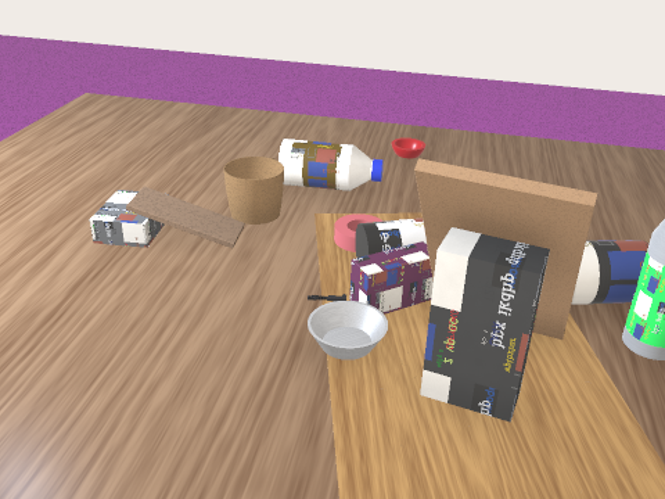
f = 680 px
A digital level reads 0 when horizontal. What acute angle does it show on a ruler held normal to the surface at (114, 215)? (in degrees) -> 88
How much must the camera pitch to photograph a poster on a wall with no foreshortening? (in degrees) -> 30
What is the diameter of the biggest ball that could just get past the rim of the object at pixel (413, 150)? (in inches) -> 1.7
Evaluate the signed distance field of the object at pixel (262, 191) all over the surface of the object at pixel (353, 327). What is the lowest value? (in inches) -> 8.5
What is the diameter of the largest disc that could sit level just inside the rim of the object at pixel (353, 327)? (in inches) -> 2.7
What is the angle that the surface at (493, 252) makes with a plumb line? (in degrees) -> 90
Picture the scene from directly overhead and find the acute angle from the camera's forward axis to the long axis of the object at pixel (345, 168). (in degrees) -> 82
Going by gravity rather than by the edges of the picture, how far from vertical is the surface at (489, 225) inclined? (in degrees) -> 33
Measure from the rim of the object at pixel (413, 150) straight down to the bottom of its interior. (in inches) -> 0.5
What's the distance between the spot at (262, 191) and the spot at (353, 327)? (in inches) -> 9.4
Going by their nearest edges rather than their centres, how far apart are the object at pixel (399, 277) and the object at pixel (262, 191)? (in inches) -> 7.7
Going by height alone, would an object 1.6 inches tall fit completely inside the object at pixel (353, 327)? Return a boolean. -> false
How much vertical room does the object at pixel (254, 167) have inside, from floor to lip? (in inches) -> 2.1
